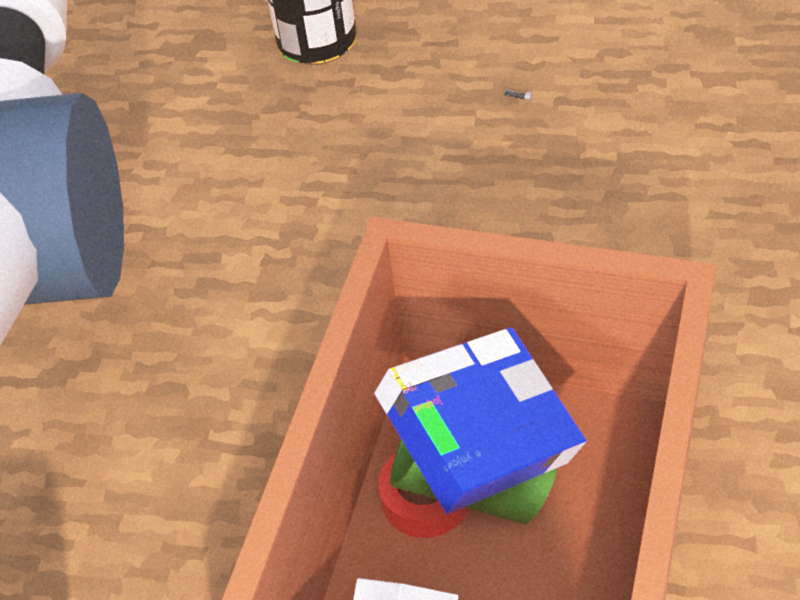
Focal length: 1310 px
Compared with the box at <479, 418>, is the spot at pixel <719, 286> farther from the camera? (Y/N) Y
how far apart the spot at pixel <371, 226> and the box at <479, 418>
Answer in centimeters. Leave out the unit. 15
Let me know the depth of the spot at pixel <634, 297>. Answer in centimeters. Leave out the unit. 74
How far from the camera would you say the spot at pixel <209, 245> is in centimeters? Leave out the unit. 94
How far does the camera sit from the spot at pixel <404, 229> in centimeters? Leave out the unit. 76
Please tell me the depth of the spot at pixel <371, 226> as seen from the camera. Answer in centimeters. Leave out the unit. 77
